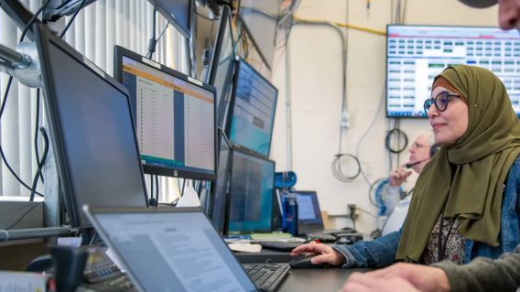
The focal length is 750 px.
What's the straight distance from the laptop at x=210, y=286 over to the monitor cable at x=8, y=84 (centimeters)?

82.5 cm

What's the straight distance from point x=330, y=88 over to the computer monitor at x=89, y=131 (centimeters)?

316.0 cm

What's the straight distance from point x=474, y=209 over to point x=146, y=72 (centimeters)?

94.7 cm

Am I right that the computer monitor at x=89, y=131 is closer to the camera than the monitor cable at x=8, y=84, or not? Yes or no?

yes

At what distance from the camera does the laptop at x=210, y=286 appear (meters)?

1.118 m

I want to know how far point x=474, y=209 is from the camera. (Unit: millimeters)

2062 mm

